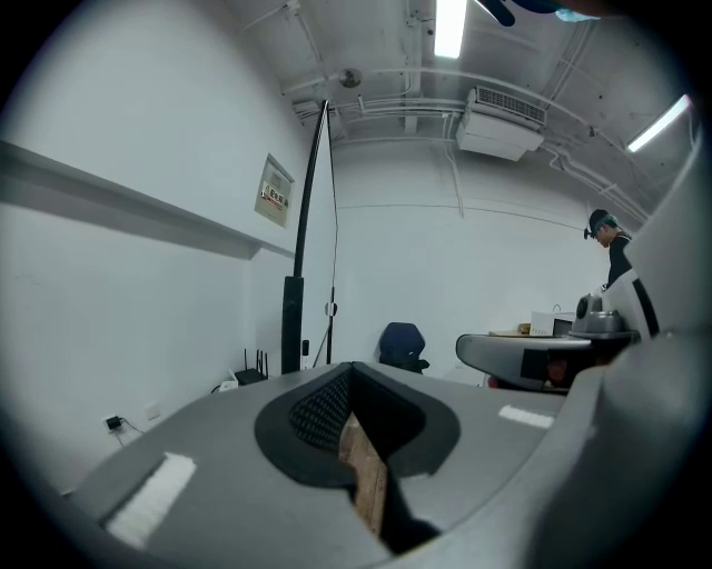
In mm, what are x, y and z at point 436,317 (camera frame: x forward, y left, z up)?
(1708, -898, -381)

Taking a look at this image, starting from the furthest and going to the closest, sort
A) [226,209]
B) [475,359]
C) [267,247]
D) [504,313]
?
[504,313]
[267,247]
[226,209]
[475,359]

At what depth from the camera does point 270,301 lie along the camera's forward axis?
1.459 meters

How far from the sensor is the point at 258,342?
1.287m

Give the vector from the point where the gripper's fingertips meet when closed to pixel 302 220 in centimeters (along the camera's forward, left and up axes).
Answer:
(23.0, 12.0, 18.7)

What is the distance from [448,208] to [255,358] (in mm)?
2518

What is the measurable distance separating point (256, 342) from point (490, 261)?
8.292 feet

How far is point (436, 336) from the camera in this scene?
1.695 meters

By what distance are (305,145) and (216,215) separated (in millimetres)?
1575

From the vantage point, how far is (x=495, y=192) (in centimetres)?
160.9

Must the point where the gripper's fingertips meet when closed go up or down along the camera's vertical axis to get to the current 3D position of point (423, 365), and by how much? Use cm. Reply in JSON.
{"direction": "down", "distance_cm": 71.1}

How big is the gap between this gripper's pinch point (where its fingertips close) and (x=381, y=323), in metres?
1.768

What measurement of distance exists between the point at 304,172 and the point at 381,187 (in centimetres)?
93.7

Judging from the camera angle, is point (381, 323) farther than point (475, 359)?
Yes

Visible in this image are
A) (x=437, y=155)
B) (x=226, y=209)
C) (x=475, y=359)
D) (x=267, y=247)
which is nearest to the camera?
(x=475, y=359)

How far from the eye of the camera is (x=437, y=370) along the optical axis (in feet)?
5.462

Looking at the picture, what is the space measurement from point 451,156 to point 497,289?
1768 mm

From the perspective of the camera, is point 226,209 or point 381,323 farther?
point 381,323

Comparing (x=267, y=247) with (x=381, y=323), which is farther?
(x=381, y=323)

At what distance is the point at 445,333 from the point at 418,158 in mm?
2188

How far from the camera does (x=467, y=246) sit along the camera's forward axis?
1.673m

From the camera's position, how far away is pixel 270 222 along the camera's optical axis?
1.285 metres

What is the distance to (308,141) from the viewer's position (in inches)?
67.72

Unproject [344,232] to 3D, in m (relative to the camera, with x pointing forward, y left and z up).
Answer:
(1.934, 0.120, 0.590)

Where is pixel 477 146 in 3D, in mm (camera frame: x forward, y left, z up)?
(1436, -1513, 1681)

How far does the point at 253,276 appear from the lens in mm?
1274

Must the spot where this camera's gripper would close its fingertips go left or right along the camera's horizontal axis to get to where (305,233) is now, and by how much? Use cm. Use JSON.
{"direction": "left", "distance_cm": 11.3}
